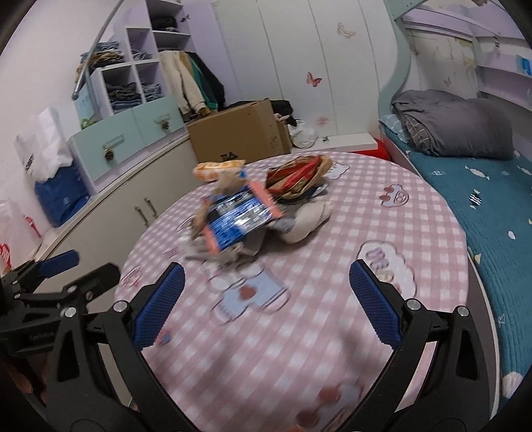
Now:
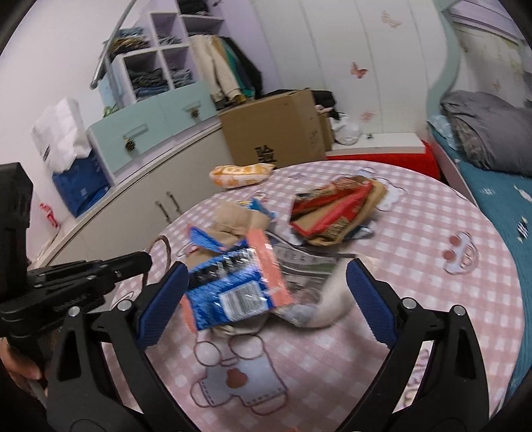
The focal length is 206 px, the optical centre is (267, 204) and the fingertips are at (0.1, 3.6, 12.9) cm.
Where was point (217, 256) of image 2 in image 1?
[225, 200]
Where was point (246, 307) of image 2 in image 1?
[253, 222]
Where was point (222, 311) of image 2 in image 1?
[236, 228]
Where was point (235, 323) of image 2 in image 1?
[246, 237]
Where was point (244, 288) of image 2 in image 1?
[249, 212]
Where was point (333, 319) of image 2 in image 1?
[309, 233]
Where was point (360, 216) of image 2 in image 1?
[315, 177]
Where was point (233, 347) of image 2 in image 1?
[240, 271]
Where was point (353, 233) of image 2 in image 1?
[312, 191]
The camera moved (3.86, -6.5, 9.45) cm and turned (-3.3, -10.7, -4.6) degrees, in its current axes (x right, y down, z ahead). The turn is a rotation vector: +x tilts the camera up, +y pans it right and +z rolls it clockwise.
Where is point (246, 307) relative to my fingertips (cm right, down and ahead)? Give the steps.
In image 1: (253, 222)
Lens distortion: too large to triangulate
Estimated depth ≈ 13.1 cm
Right of the camera ≈ -1.5 cm
Down from the camera ≈ 7.2 cm
From the fingertips = (right, down, depth) - fingertips = (-1.5, 7.2, 13.1) - (0.1, 3.6, 12.9) = (-1.6, 3.6, 0.2) cm
Is that point where the fingertips would close? no
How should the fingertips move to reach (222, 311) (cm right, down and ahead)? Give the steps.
In image 1: (236, 228)
Lens distortion: too large to triangulate
Estimated depth ≈ 13.2 cm
Right of the camera ≈ -3.3 cm
Down from the camera ≈ 7.7 cm
From the fingertips = (right, down, depth) - fingertips = (-3.3, 7.7, 13.2) - (0.1, 3.6, 12.9) = (-3.4, 4.1, 0.3) cm
Is that point where the fingertips would close? no
